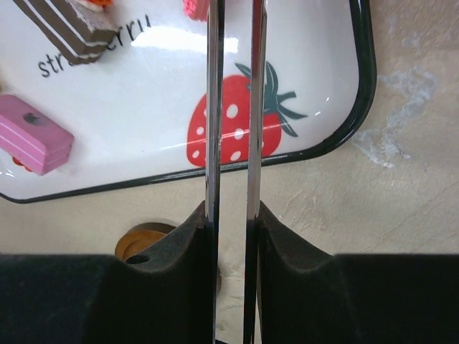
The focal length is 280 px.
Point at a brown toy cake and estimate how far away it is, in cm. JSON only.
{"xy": [80, 31], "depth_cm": 17.0}
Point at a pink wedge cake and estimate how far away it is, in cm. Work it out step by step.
Location: (32, 139)
Edge pixels: (13, 156), (43, 115)
Apparent span = √((43 − 13)² + (156 − 115)²) = 51 px
Real span ≈ 4.1 cm
Depth = focal length × real span / apparent span = 280 × 4.1 / 51 = 22.5 cm
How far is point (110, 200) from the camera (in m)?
0.263
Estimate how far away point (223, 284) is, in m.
0.267
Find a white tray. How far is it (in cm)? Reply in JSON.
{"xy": [126, 105], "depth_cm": 21.1}
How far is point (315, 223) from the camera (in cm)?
21.1
